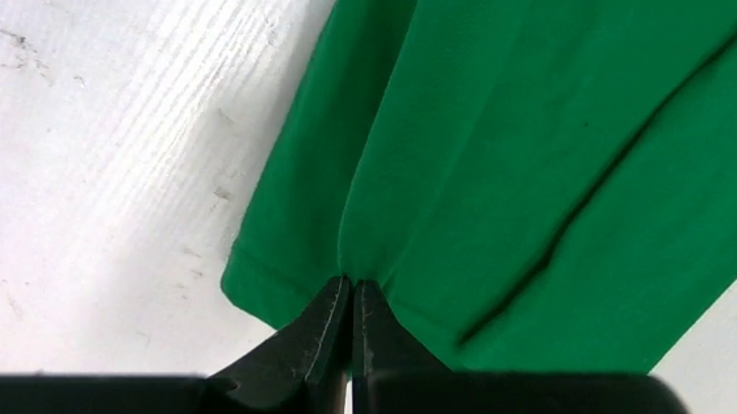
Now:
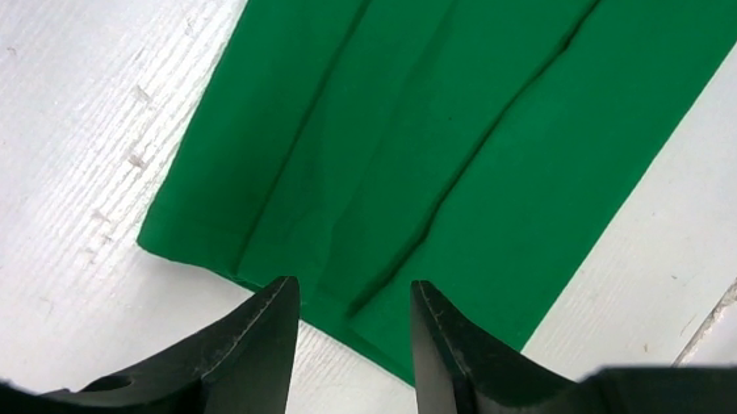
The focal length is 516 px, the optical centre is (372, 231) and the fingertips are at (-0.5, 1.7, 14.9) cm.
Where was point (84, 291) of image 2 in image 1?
[180, 325]
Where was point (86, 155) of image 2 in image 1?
[168, 189]
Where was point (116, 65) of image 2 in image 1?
[193, 87]
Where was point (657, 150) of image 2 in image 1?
out of view
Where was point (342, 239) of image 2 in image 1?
[450, 267]
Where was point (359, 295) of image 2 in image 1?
[466, 323]
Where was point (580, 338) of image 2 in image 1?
[713, 359]
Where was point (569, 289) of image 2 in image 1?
[712, 311]
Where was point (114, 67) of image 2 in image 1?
[192, 90]
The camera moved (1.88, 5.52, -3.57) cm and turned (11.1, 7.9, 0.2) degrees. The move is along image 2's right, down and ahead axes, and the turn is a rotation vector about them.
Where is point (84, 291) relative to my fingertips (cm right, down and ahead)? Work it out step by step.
Match in image 1: (180, 325)
Lens distortion: small
Without the rotation = (180, 325) rotated by (-11.1, -7.9, -0.2) degrees = (80, 445)
Shift in y = 445 - 291 = 154 px
Pixels from centre = 445 - 231 = 214 px
Depth = (focal length × move down - pixels from centre × move ahead) / shift = (516 × 5.52 - 214 × (-3.57)) / 154 = (2848.32 - (-763.98)) / 154 = 3612.3 / 154 = 23.5 cm
Right of the camera = (x - centre x) × depth / focal length = (84 - 372) × 23.5 / 516 = -13.1 cm
Down from the camera = (y - centre y) × depth / focal length = (291 - 231) × 23.5 / 516 = 2.7 cm
From the fingertips = (right, down, depth) - fingertips = (-13.1, 2.7, 23.5) - (-0.5, 1.7, 14.9) = (-12.6, 1.0, 8.6) cm
Between the fingers? no
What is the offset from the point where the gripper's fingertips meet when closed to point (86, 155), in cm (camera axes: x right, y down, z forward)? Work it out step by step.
Match in image 1: (168, 189)
Lens distortion: small
Without the rotation = (168, 189) rotated by (-11.1, -7.9, -0.2) degrees = (79, 291)
Shift in y = 291 - 155 = 136 px
Pixels from centre = 291 - 231 = 60 px
Depth = (focal length × move down - pixels from centre × move ahead) / shift = (516 × 5.52 - 60 × (-3.57)) / 136 = (2848.32 - (-214.2)) / 136 = 3062.52 / 136 = 22.5 cm
Right of the camera ≈ -12.7 cm
Down from the camera ≈ -3.3 cm
From the fingertips = (right, down, depth) - fingertips = (-12.7, -3.3, 22.5) - (-0.5, 1.7, 14.9) = (-12.2, -5.0, 7.6) cm
Between the fingers? no
